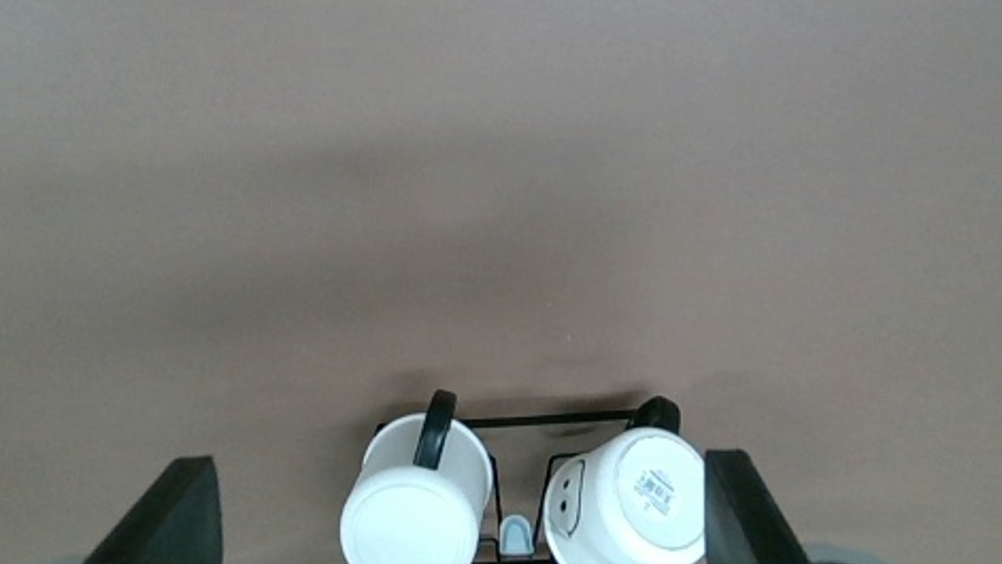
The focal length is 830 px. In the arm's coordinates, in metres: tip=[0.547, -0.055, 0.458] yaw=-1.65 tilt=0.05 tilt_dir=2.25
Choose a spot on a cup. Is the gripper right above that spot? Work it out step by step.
Cup: pixel (624, 505)
Spot straight below the gripper: (520, 155)
Gap right in the image ~ 0.066 m
Gap up in the image ~ -0.200 m
Image right, in the arm's axes = (cos(yaw), sin(yaw)) = (cos(-1.65), sin(-1.65)) = (-0.079, -0.997)
Image up, in the arm's axes = (-sin(yaw), cos(yaw)) = (0.997, -0.079)
Move = gap right * image right + gap up * image up = 0.066 * (-0.079, -0.997) + (-0.200) * (0.997, -0.079) = (-0.205, -0.050) m
Target = tip + move = (0.547, -0.055) + (-0.205, -0.050) = (0.342, -0.105) m
Length of the move = sqrt((-0.205)**2 + (-0.050)**2) = 0.211 m
Lined up (within 0.02 m)? 0.211 >= 0.02, so no
